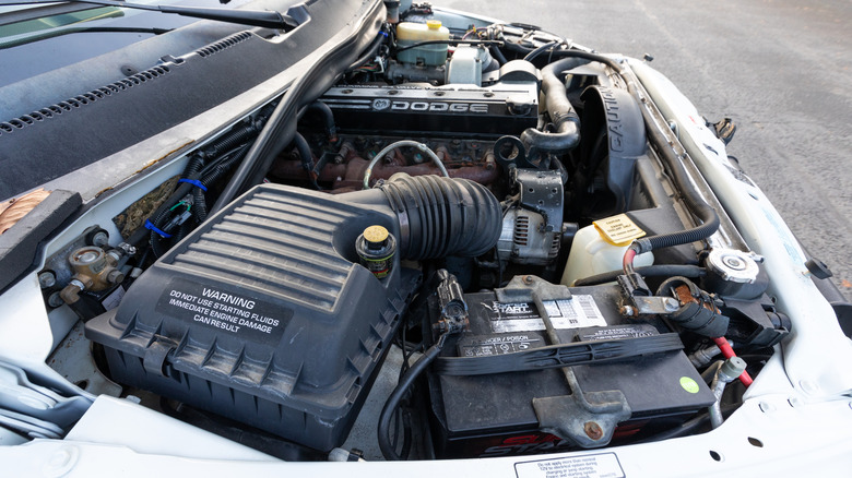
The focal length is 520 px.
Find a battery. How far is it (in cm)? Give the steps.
Location: (513, 393)
Edge pixels: (430, 389), (690, 365)
Apparent span = √((690 − 430)² + (389 − 365)²) = 261 px
Real span ≈ 28.3 cm
Depth = focal length × real span ÷ apparent span = 520 × 28.3 ÷ 261 = 56.4 cm
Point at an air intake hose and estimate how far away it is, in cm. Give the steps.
Location: (444, 216)
Edge pixels: (369, 191), (499, 229)
Apparent span = √((499 − 369)² + (229 − 191)²) = 135 px
Real span ≈ 16.6 cm
Depth = focal length × real span ÷ apparent span = 520 × 16.6 ÷ 135 = 63.9 cm
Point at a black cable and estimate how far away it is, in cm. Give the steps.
Location: (645, 273)
Edge pixels: (574, 282), (702, 267)
Apparent span = √((702 − 574)² + (282 − 267)²) = 129 px
Real span ≈ 16.8 cm
Depth = focal length × real span ÷ apparent span = 520 × 16.8 ÷ 129 = 67.7 cm
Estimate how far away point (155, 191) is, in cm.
64.3
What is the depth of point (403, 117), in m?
0.970
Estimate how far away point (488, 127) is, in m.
0.974
